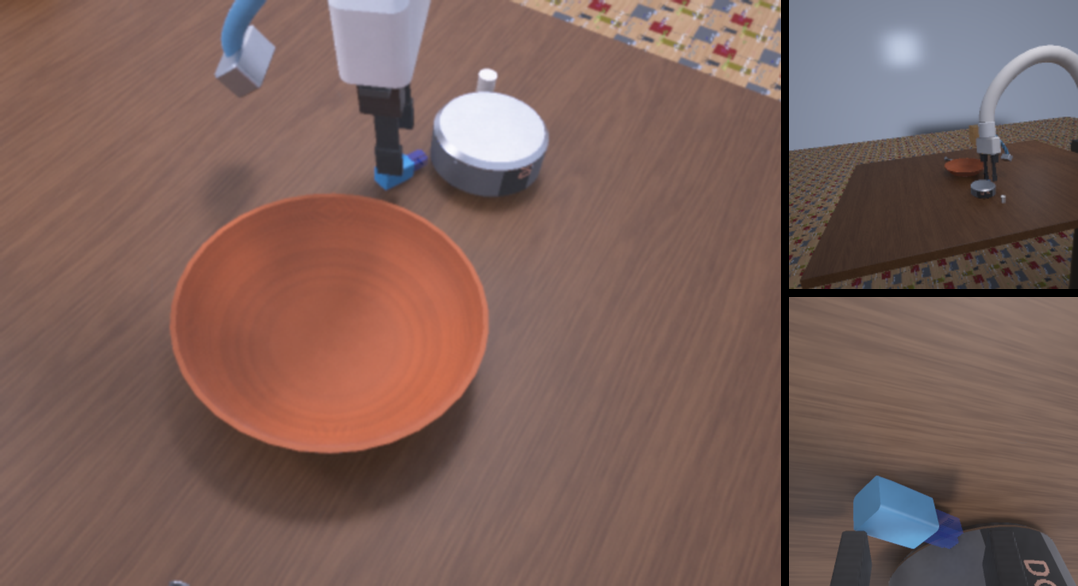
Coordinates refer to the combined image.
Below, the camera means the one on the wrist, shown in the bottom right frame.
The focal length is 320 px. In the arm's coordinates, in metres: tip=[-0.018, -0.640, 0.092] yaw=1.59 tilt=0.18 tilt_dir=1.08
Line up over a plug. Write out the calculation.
Plug: pixel (902, 516)
Going straight down, the gripper lands at: (922, 525)
Offset right in the picture ~ -0.006 m
Offset up in the picture ~ 0.006 m
Picture right, in the arm's axes = (cos(yaw), sin(yaw)) = (cos(1.59), sin(1.59)) = (-0.019, 1.000)
Picture up, in the arm's axes = (-sin(yaw), cos(yaw)) = (-1.000, -0.019)
Move = offset right * picture right + offset up * picture up = -0.006 * (-0.019, 1.000) + 0.006 * (-1.000, -0.019) = (-0.006, -0.006) m
New position = tip + move = (-0.018, -0.640) + (-0.006, -0.006) = (-0.024, -0.646) m
Length of the move = sqrt((-0.006)**2 + (-0.006)**2) = 0.008 m
Lined up before the move (within 0.02 m)? 0.008 < 0.02, so yes
